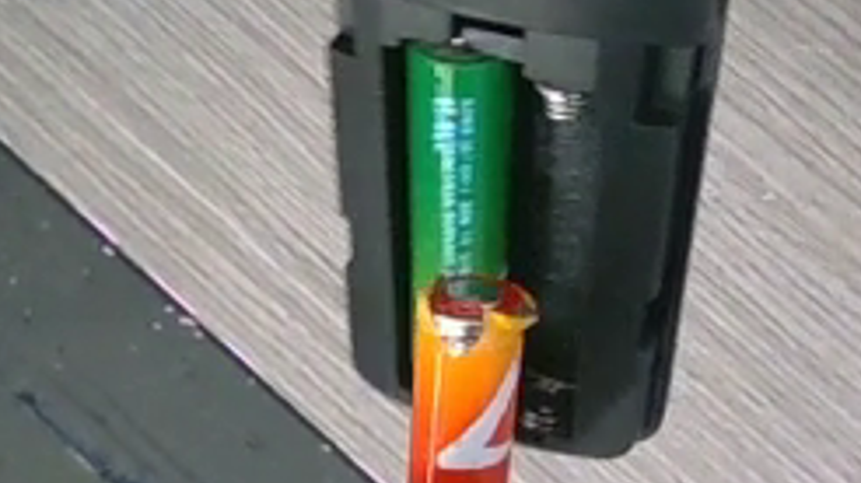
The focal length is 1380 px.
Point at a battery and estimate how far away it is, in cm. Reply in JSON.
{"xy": [456, 85], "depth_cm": 12.6}
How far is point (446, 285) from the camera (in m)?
0.13
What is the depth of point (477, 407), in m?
0.13
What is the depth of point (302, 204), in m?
0.33
